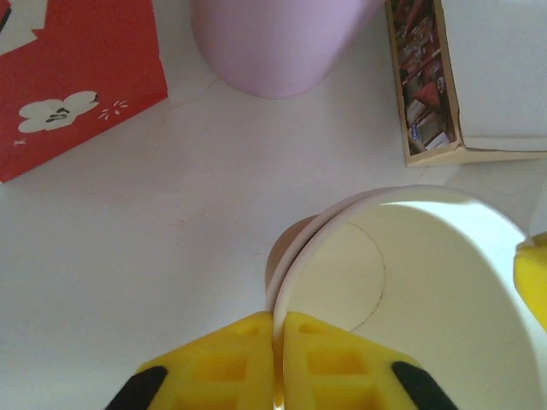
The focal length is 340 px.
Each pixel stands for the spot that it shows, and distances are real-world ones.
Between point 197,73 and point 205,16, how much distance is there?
44 millimetres

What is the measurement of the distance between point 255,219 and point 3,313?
0.500ft

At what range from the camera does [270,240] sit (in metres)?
0.221

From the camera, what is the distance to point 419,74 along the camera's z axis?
0.221 metres

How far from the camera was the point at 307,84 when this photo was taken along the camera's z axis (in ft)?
0.725

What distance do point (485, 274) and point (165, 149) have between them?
0.181 m

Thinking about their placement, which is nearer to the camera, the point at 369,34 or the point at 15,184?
the point at 15,184

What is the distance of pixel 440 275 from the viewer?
5.11 inches

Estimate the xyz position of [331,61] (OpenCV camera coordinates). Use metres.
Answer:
(0.035, -0.087, 0.204)

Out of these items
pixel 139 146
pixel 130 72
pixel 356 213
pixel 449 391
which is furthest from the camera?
pixel 139 146

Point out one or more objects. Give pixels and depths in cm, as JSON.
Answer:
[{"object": "pink cup", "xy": [273, 43], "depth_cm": 16.7}, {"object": "paper cup", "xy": [402, 283], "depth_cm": 14.5}]

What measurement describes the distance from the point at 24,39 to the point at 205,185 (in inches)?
4.89

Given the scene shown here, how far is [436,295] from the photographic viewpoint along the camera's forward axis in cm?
13.3

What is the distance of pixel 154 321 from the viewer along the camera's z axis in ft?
0.664

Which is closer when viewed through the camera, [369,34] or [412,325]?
[412,325]

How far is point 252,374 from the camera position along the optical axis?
6.2 centimetres

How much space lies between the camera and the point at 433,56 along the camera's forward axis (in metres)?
0.206

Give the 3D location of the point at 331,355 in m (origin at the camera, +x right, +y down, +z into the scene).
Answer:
(0.012, 0.032, 0.072)
